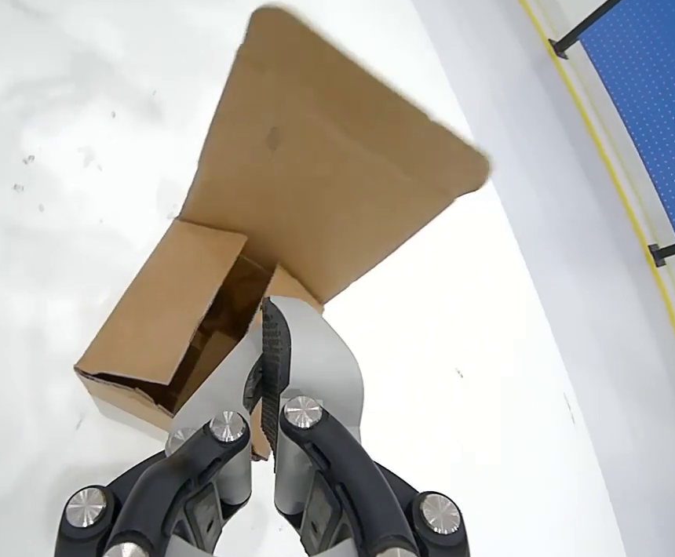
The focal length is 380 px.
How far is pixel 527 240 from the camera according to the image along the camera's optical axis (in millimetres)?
1684

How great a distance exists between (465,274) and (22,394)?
1.154 ft

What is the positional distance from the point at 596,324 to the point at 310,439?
2023 millimetres

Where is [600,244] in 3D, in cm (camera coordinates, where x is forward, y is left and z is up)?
(198.9, -124.8, 15.5)

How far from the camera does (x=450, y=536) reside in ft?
0.22

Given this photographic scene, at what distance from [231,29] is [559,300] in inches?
66.45

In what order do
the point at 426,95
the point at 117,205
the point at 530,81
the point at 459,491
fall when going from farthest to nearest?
the point at 530,81 > the point at 426,95 > the point at 459,491 > the point at 117,205

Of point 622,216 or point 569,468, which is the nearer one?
point 569,468

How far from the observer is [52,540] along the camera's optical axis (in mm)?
153

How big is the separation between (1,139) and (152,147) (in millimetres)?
90

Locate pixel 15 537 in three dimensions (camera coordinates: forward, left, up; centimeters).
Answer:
(14.6, 15.7, -12.6)

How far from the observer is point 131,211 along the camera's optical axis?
0.23m

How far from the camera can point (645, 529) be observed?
4.961ft

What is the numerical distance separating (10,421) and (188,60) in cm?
28.5

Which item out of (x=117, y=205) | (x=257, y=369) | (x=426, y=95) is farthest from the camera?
(x=426, y=95)

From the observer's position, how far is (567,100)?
2320 mm

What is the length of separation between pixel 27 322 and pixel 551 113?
8.224ft

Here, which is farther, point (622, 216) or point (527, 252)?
point (622, 216)

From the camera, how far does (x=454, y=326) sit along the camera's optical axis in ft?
1.13

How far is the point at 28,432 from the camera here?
164mm

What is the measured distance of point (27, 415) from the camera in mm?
166

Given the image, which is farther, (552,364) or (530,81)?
(530,81)

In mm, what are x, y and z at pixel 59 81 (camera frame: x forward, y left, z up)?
(239, 190, 135)
